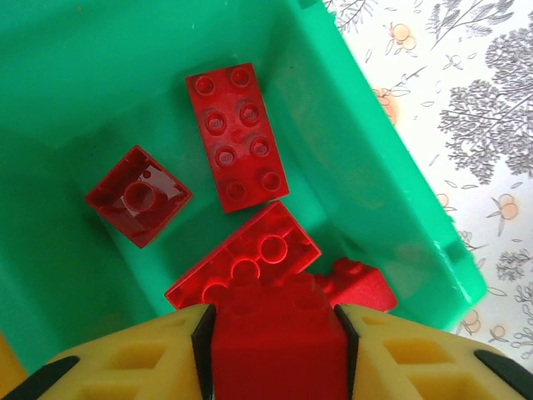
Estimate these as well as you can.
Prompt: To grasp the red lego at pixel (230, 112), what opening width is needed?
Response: Around 3.1 cm, I'd say.

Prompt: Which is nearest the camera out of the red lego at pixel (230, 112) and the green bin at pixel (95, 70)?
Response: The green bin sits closer.

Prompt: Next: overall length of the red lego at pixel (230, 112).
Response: 6.3 cm end to end.

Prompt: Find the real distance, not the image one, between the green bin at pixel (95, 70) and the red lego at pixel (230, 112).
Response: It comes to 5.5 cm.

